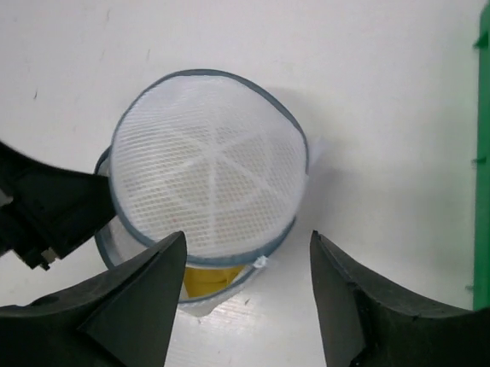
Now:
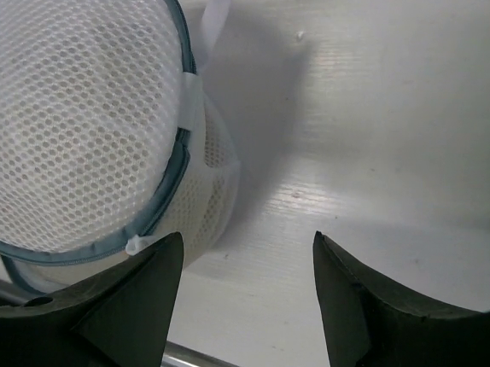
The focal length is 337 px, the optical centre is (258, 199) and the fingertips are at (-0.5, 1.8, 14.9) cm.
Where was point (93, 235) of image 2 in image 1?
[237, 250]
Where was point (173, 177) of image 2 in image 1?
[287, 230]
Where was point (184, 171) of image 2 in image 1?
[292, 229]
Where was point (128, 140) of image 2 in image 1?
[275, 201]
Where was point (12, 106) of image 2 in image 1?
[211, 162]
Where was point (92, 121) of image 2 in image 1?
[259, 185]
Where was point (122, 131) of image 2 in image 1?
[274, 195]
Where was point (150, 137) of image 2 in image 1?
[288, 202]
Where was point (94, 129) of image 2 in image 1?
[259, 190]
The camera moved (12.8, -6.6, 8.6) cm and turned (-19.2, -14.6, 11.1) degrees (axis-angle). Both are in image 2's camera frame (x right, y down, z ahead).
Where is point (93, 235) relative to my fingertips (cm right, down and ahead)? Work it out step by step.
Match in image 1: (237, 250)
Lens distortion: small
Without the rotation = (237, 250) rotated by (19.2, 14.6, -11.1) degrees = (323, 131)
Shift in x = 323 - 93 = 230 px
Pixels from centre = 323 - 258 = 65 px
Depth = (focal length × move right - pixels from centre × move ahead) / shift = (337 × 12.8 - 65 × 8.6) / 230 = (4313.6 - 559) / 230 = 3754.6 / 230 = 16.3 cm
Right of the camera = (x - centre x) × depth / focal length = (93 - 258) × 16.3 / 337 = -8.0 cm
Down from the camera = (y - centre y) × depth / focal length = (235 - 199) × 16.3 / 337 = 1.7 cm
Offset = (right, down, depth) - fingertips = (-8.0, 1.7, 16.3) - (-0.5, 1.8, 14.9) = (-7.5, -0.1, 1.4) cm
Between the fingers? no
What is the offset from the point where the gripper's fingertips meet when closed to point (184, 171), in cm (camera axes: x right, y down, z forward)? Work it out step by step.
Match in image 1: (292, 229)
Lens distortion: small
Without the rotation = (292, 229) rotated by (19.2, 14.6, -11.1) degrees = (380, 96)
Shift in x = 380 - 184 = 196 px
Pixels from centre = 380 - 258 = 122 px
Depth = (focal length × move right - pixels from centre × move ahead) / shift = (337 × 12.8 - 122 × 8.6) / 196 = (4313.6 - 1049.2) / 196 = 3264.4 / 196 = 16.7 cm
Right of the camera = (x - centre x) × depth / focal length = (184 - 258) × 16.7 / 337 = -3.7 cm
Down from the camera = (y - centre y) × depth / focal length = (171 - 199) × 16.7 / 337 = -1.4 cm
Offset = (right, down, depth) - fingertips = (-3.7, -1.4, 16.7) - (-0.5, 1.8, 14.9) = (-3.2, -3.2, 1.8) cm
Between the fingers? no
